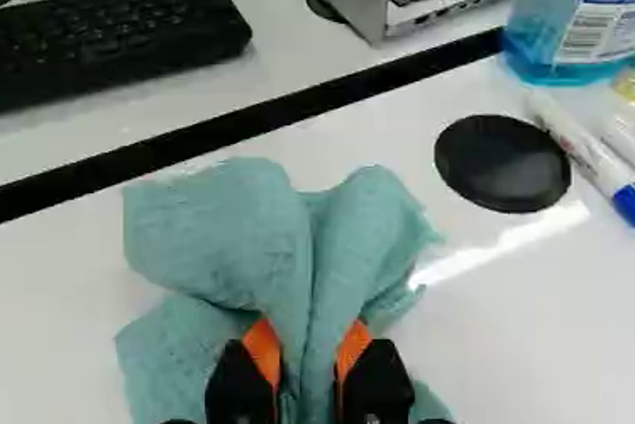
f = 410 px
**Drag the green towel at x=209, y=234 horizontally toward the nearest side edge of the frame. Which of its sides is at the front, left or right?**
left

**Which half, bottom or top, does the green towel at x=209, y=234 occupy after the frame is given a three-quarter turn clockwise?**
bottom

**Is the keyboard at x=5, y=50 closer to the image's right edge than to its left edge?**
no

